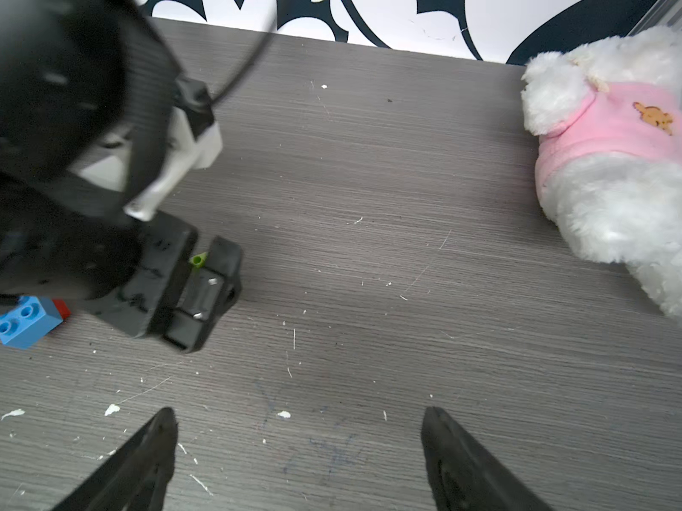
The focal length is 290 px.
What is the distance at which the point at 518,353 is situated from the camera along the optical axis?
0.264 meters

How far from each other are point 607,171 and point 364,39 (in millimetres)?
391

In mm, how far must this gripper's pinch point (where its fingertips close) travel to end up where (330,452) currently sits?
147

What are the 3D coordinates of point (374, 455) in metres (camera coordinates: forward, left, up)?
(0.217, -0.023, -0.139)

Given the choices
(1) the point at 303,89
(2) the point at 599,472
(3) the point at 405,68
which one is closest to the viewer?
(2) the point at 599,472

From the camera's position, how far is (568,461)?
0.764ft

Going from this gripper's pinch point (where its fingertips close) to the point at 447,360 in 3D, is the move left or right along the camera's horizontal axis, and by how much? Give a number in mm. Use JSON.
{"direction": "right", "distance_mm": 99}

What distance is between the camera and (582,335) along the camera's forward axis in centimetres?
27.7

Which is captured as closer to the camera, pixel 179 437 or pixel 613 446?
pixel 179 437

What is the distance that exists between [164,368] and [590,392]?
351 millimetres

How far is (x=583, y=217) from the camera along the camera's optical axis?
0.239 meters

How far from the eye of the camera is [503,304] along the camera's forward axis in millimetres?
281

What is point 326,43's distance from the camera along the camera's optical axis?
44.6 cm

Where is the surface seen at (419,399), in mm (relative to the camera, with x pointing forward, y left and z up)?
(238, -61, -108)

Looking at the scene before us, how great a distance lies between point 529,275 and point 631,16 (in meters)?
0.401

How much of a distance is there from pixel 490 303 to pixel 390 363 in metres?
0.110

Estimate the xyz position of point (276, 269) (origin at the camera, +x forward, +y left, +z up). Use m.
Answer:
(0.271, 0.063, -0.013)

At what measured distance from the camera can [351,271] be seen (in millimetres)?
279

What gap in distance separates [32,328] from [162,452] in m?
0.219

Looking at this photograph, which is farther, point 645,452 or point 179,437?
point 645,452

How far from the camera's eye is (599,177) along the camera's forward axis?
0.818 feet

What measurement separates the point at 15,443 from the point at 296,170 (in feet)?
1.074

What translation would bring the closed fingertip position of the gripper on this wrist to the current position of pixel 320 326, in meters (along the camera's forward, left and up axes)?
(0.159, 0.009, -0.008)

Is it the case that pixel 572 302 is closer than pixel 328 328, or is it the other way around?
pixel 328 328

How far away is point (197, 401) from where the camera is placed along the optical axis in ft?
0.710

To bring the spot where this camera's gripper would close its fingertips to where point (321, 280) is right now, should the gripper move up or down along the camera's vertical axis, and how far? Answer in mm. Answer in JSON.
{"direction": "up", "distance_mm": 29}

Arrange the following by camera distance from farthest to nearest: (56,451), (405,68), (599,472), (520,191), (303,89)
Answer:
(405,68), (303,89), (520,191), (599,472), (56,451)
